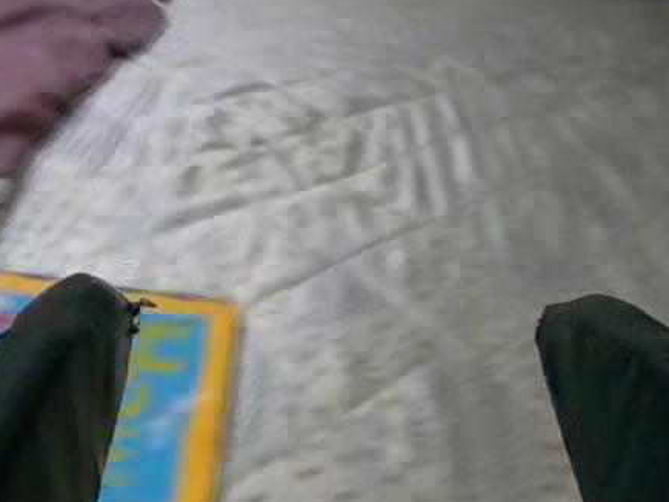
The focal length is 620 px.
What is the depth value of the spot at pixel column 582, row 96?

818 millimetres.

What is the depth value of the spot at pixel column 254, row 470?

289 millimetres.

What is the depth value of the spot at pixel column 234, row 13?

897 millimetres.

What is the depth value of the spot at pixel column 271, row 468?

291 millimetres.

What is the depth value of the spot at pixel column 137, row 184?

482 millimetres.

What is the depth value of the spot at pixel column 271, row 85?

688 millimetres.

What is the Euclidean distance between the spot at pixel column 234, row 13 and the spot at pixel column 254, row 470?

757 millimetres.

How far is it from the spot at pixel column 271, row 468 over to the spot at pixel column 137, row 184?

275 millimetres.

